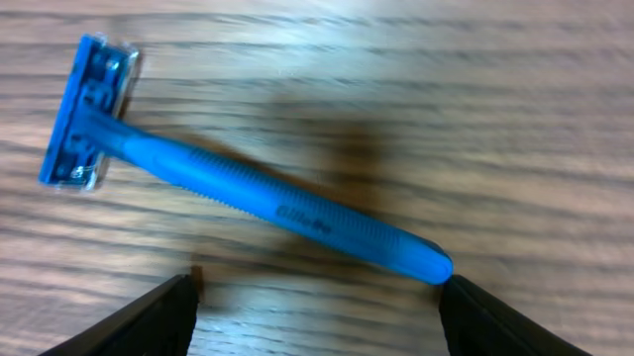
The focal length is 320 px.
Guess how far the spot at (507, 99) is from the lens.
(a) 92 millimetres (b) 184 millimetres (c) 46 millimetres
a
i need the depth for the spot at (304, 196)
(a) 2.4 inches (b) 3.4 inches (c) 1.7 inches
b
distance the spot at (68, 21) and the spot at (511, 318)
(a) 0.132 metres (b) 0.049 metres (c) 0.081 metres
a
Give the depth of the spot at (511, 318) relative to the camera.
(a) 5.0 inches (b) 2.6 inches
b
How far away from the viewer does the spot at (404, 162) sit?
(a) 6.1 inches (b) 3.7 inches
b
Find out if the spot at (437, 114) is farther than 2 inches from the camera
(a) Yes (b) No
a
